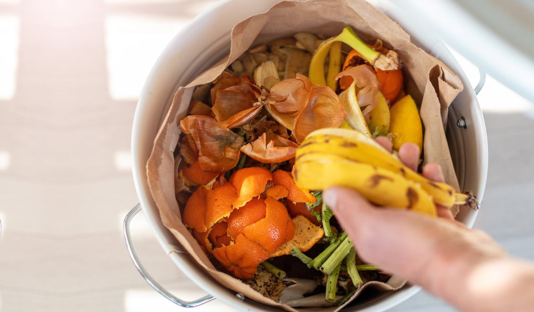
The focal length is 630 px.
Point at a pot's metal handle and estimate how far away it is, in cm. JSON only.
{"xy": [146, 272], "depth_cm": 65.0}
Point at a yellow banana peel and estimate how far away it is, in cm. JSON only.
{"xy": [373, 158], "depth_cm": 50.8}
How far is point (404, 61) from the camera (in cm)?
70.0
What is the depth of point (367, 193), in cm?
49.1
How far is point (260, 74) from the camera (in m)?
0.71
